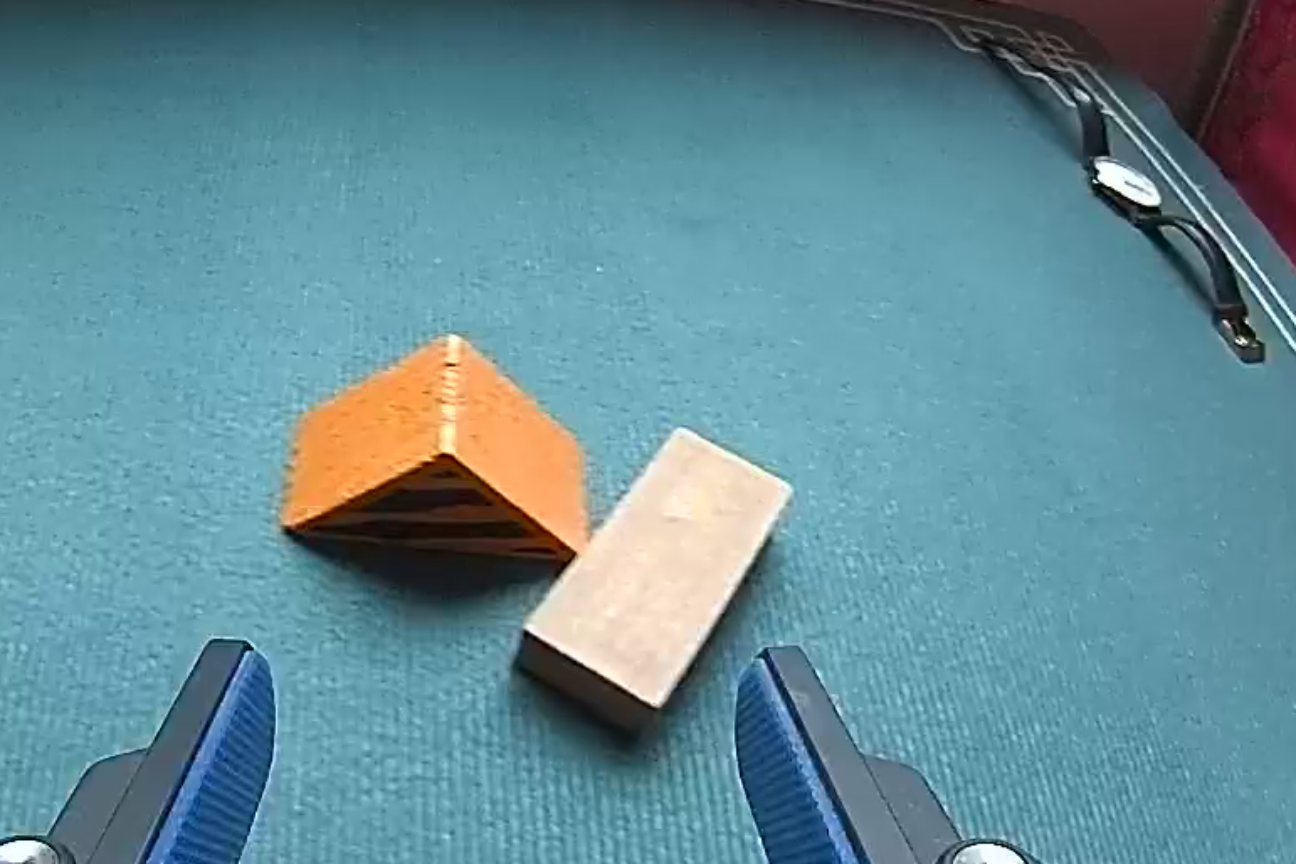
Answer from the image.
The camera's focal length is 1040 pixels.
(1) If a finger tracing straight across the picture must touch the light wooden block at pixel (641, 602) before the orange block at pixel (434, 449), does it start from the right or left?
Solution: Right.
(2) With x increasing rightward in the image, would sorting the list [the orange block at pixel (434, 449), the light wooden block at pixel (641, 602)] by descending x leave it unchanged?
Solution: No.
